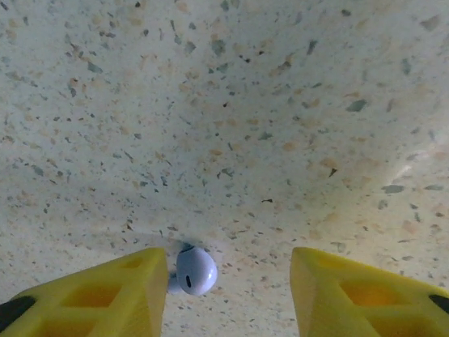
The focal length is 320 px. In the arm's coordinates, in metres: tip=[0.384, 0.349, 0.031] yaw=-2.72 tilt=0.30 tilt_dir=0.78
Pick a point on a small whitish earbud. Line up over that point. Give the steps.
Small whitish earbud: pixel (196, 269)
Spot straight below the gripper: (240, 226)
Offset right in the image ≈ -0.013 m
Offset up in the image ≈ -0.017 m
Image right, in the arm's axes = (cos(yaw), sin(yaw)) = (cos(-2.72), sin(-2.72)) = (-0.912, -0.409)
Image up, in the arm's axes = (-sin(yaw), cos(yaw)) = (0.409, -0.912)
Move = offset right × image right + offset up × image up = -0.013 × (-0.912, -0.409) + (-0.017) × (0.409, -0.912) = (0.005, 0.021) m
New position = tip + move = (0.384, 0.349) + (0.005, 0.021) = (0.389, 0.370) m
Distance to move = √(0.005² + 0.021²) = 0.022 m
Lined up to begin with (within 0.02 m)? 0.022 ≥ 0.02, so no
